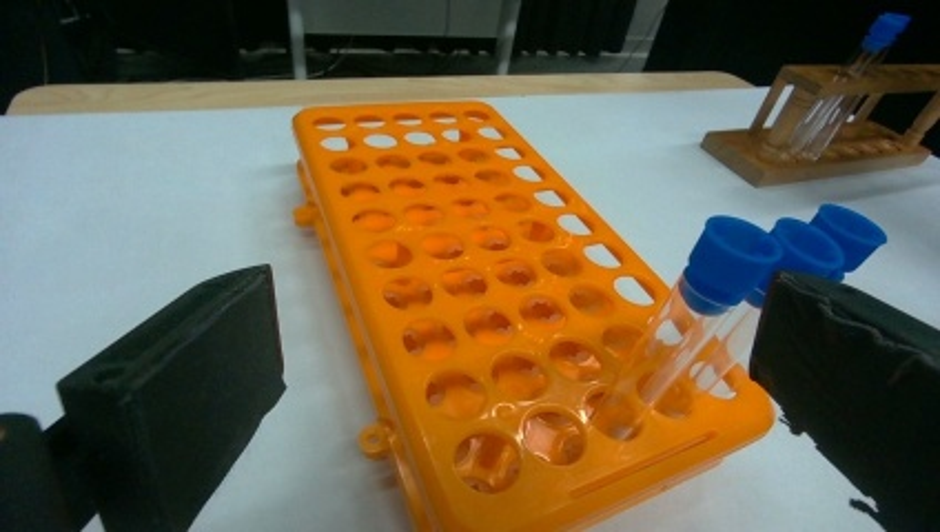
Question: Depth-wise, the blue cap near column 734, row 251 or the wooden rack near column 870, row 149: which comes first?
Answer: The blue cap

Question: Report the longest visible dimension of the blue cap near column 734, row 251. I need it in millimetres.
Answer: 22 millimetres

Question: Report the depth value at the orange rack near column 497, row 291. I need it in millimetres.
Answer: 184 millimetres

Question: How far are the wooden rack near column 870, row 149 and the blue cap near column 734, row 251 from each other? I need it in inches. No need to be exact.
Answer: 19 inches

